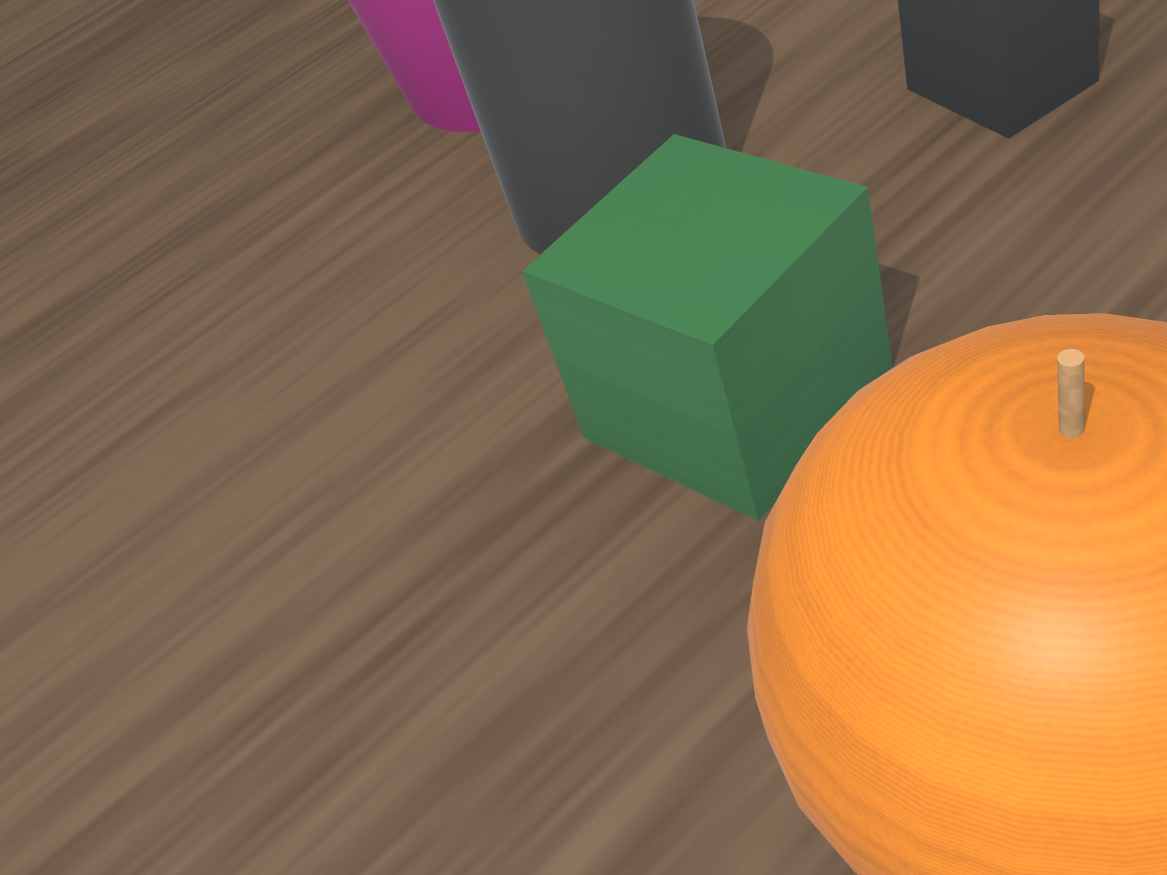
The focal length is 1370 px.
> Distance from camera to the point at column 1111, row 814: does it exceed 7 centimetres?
Yes.
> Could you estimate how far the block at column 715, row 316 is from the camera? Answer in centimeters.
21.4 centimetres.
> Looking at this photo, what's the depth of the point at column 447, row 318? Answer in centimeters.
It's about 30.1 centimetres away.
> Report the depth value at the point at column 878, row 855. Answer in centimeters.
Approximately 14.8 centimetres.
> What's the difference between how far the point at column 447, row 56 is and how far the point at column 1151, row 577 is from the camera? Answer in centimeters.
About 20.3 centimetres further away.
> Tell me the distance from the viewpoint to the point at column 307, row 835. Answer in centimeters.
About 21.8 centimetres.
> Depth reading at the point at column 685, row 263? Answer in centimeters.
Approximately 22.5 centimetres.
